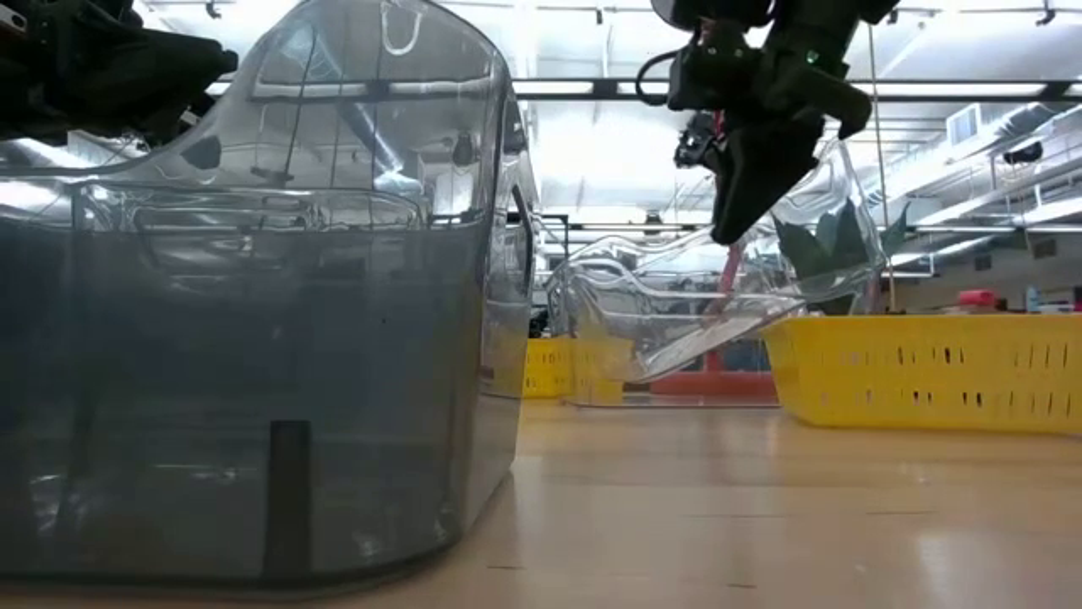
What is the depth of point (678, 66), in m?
0.395
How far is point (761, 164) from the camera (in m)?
0.390
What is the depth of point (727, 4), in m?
0.402
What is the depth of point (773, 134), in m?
0.368
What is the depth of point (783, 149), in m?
0.367
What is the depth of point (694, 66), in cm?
38.6
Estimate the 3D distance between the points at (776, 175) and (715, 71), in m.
0.083
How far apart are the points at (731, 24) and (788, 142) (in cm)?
8.8
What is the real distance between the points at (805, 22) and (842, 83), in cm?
9.6
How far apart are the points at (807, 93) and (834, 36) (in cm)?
10.4
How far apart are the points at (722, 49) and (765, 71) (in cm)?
3.7
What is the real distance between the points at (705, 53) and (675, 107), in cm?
6.5
